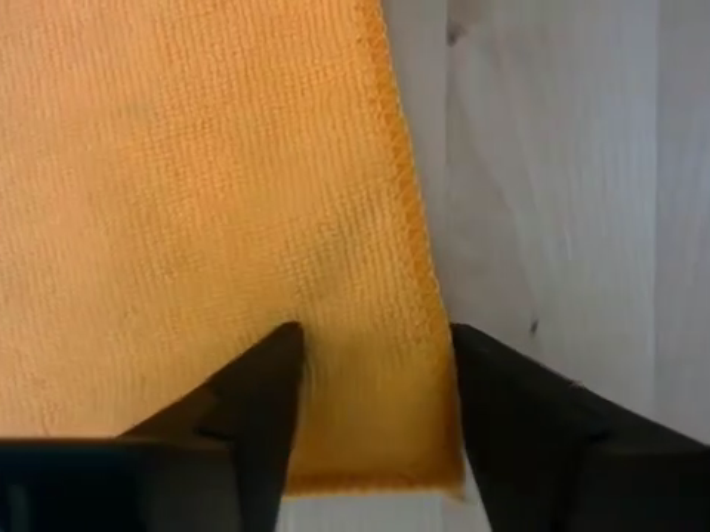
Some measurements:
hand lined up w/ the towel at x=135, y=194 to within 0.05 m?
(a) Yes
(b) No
b
